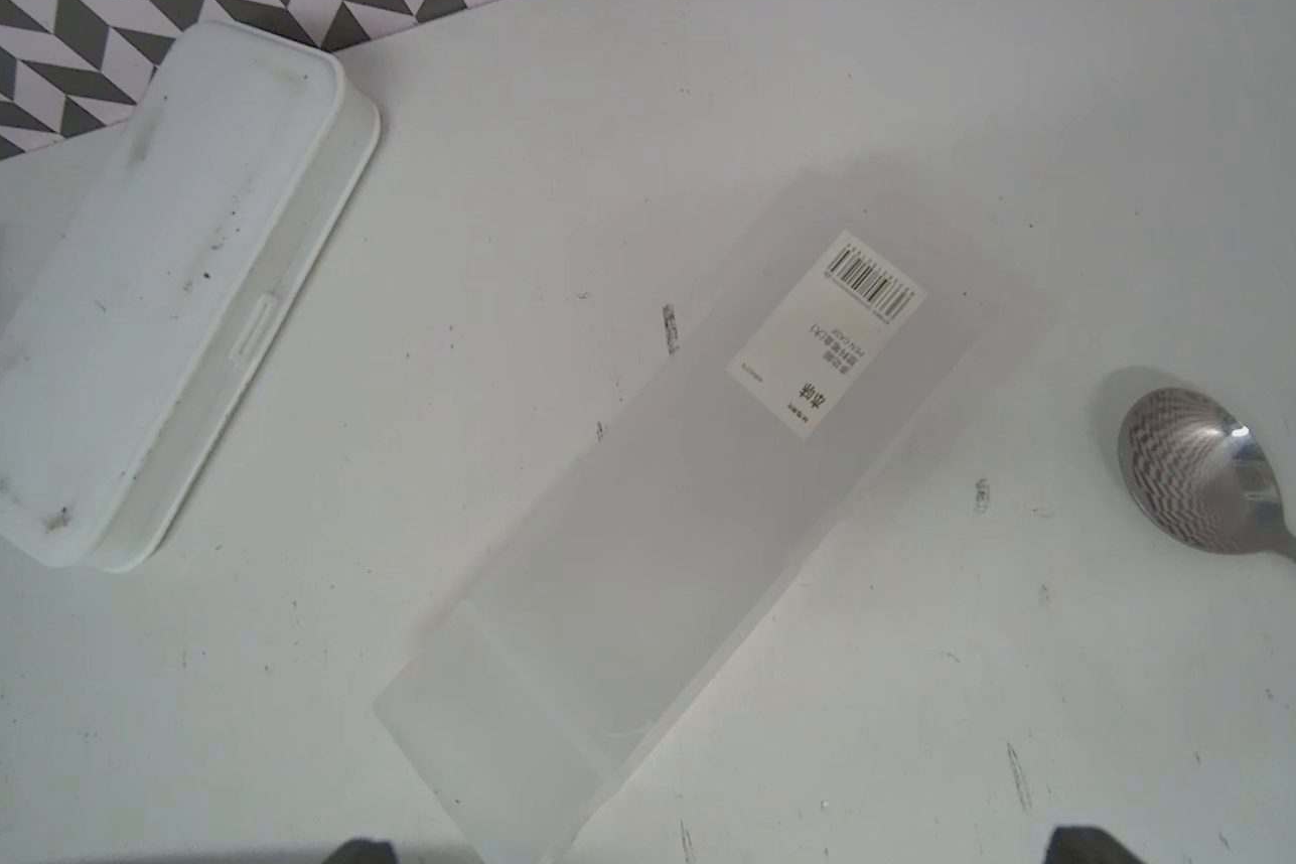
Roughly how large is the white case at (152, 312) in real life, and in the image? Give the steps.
Physical size ~ 20.5 cm
Endpoints: (17, 544), (306, 49)
Size in pixels = sqrt((306 - 17)**2 + (544 - 49)**2) = 573 px
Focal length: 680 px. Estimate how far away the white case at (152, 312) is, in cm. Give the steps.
Distance from the camera = focal length * physical size / size in pixels = 680 * 20.5 / 573 = 24.3 cm
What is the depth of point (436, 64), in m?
0.29
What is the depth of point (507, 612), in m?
0.22
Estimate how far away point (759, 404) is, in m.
0.23
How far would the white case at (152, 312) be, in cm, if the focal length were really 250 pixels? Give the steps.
Distance from the camera = focal length * physical size / size in pixels = 250 * 20.5 / 573 = 8.9 cm
